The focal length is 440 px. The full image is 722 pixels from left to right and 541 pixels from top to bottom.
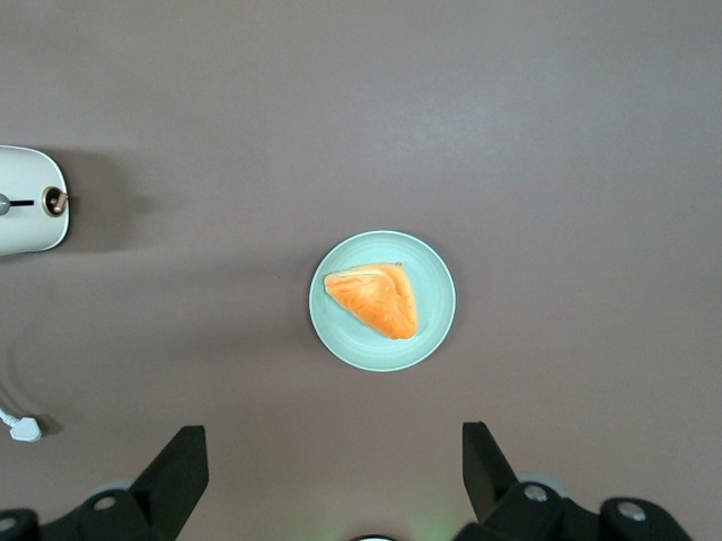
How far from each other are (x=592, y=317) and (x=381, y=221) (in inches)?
13.18

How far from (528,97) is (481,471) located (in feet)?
1.85

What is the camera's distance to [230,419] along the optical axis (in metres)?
0.66

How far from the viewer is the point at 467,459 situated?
132mm

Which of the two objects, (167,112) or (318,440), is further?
(318,440)

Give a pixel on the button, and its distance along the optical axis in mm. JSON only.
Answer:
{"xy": [52, 202], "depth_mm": 554}

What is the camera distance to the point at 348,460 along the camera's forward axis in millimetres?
669

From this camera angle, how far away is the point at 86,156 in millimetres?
587

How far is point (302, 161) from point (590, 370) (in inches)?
20.20

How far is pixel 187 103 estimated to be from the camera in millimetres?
573

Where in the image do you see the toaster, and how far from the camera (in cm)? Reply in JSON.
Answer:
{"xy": [28, 215], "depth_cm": 52.1}

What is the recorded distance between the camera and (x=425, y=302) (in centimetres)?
61.0

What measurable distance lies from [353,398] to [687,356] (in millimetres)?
496

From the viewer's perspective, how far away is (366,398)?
649 mm

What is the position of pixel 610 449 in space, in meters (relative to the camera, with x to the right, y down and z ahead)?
(0.377, 0.274, 0.662)

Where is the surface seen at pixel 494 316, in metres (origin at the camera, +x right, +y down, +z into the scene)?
(0.185, 0.064, 0.624)

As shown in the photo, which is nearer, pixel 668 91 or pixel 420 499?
pixel 668 91

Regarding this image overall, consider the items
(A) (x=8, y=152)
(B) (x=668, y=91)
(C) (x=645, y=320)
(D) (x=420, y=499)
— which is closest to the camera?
(A) (x=8, y=152)

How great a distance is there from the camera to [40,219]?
0.54 m
